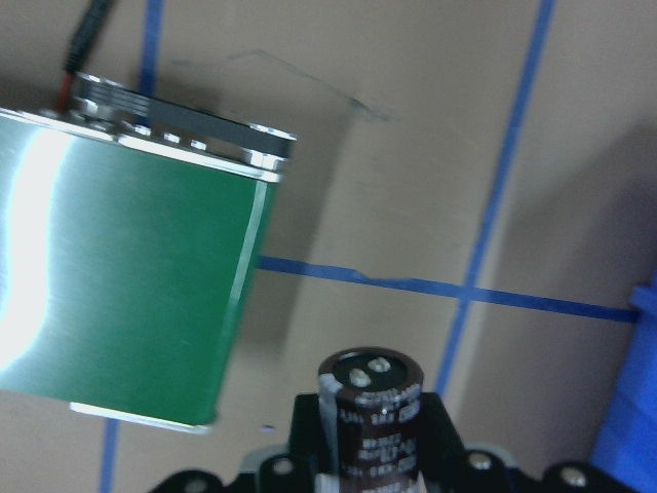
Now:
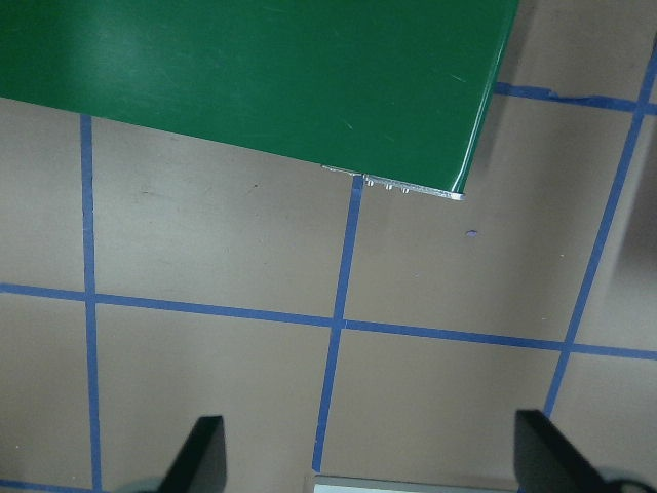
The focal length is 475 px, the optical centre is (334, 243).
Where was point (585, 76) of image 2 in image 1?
[397, 256]
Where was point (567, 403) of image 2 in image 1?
out of view
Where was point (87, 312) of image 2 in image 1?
out of view
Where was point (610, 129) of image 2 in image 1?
[430, 316]
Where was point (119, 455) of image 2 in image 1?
out of view
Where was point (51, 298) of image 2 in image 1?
out of view
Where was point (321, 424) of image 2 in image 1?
out of view
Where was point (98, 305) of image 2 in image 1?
out of view
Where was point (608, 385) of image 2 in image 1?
out of view
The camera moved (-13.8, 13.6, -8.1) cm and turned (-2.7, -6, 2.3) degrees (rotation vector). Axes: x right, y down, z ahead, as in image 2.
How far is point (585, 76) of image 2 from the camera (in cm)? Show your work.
In image 1: (397, 256)
Lens distortion: small
With the camera's turn undone = (397, 256) rotated by (2.7, 6, -2.3) degrees = (449, 230)
Disparity in y = 230 - 76 = 154 px
Pixels from centre = 230 - 243 = -13 px
Depth = (focal length * move down - pixels from centre * move ahead) / disparity = (475 * 13.6 - (-13) * (-8.1)) / 154 = (6460 - 105.3) / 154 = 6354.7 / 154 = 41.3 cm
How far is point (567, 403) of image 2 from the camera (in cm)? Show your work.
In image 1: out of view, so can't triangulate
Estimated depth: about 51.3 cm
